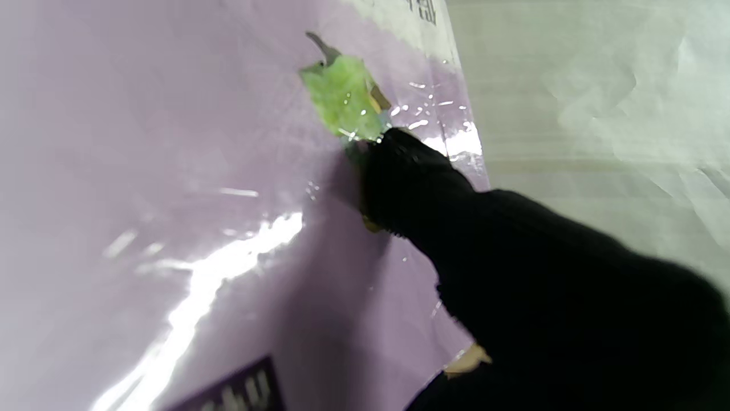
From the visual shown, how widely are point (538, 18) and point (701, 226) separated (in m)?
0.455

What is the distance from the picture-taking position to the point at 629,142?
52.8 centimetres

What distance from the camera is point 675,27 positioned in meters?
0.513

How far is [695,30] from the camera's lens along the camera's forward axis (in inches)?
20.12

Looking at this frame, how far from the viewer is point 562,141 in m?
0.524

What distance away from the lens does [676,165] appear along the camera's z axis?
53.4 centimetres

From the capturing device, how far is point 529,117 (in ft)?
1.721

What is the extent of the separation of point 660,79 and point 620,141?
11.9cm

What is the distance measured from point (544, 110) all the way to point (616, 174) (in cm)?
16.4

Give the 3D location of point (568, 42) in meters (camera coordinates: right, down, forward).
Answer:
(0.369, -0.275, 0.524)

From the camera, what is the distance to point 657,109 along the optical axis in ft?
1.705

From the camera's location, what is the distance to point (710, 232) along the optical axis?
525 mm

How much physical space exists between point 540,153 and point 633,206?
0.600ft

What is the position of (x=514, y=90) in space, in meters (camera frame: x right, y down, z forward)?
(0.277, -0.194, 0.526)

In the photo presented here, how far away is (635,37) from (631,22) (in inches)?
1.11

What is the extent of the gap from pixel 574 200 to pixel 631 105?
0.189 metres

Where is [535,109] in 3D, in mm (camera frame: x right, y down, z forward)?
(311, -160, 525)

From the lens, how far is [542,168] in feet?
1.709
